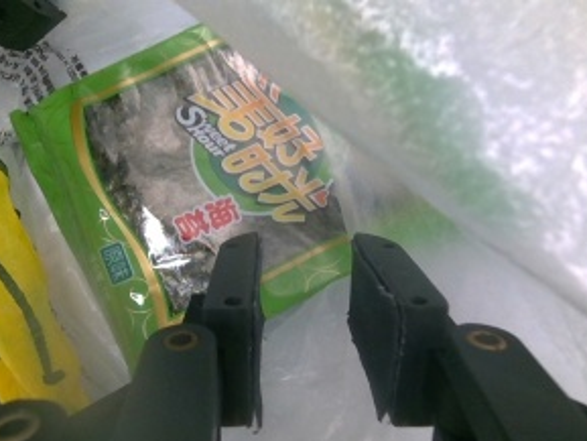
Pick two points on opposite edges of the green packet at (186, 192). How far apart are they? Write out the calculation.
Actual span ≈ 9.2 cm
Endpoints: (72, 248), (317, 130)
Apparent span = sqrt((317 - 72)^2 + (248 - 130)^2) = 272 px
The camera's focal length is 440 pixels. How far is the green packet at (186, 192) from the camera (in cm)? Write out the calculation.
Depth = focal length * actual span / apparent span = 440 * 9.2 / 272 = 14.9 cm
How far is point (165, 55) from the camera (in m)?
0.158
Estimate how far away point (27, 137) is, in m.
0.153
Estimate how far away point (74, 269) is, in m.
0.151
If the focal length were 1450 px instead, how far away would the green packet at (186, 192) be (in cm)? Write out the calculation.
Depth = focal length * actual span / apparent span = 1450 * 9.2 / 272 = 49.0 cm
